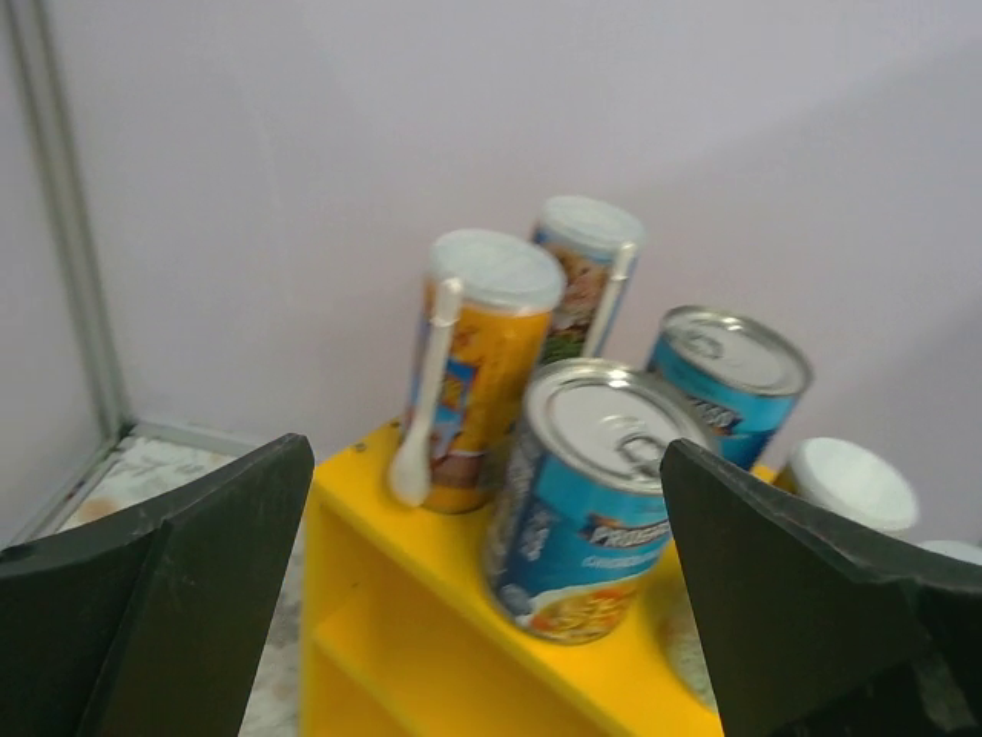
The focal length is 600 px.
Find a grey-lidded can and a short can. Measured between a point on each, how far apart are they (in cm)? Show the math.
Grey-lidded can: pixel (577, 530), depth ≈ 24.1 cm
Short can: pixel (738, 369), depth ≈ 32.0 cm
Difference across the image ≈ 11.8 cm
Depth difference = 32.0 - 24.1 = 7.9 cm
Straight-line distance = √(difference across the image² + depth difference²) = √(11.8² + 7.9²) = 14.2 cm
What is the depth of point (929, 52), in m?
0.493
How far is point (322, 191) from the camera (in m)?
0.600
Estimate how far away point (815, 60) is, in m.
0.501
